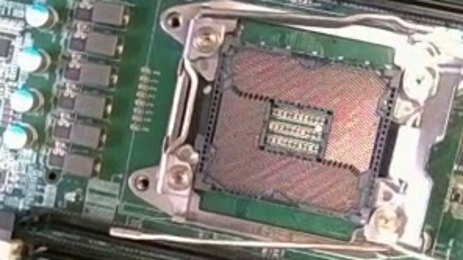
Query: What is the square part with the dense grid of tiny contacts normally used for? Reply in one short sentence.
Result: It holds a processor and connects it to the circuit board.
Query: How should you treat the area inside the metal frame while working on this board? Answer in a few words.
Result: Avoid touching the delicate contacts.
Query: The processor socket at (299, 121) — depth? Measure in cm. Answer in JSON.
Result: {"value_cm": 20.6}
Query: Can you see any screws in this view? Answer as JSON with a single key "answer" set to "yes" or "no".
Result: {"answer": "yes"}
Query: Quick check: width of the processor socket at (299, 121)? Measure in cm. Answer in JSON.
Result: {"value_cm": 6.1}
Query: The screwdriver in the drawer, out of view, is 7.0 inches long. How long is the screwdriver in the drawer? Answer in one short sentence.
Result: The screwdriver in the drawer is 7.0 inches long.
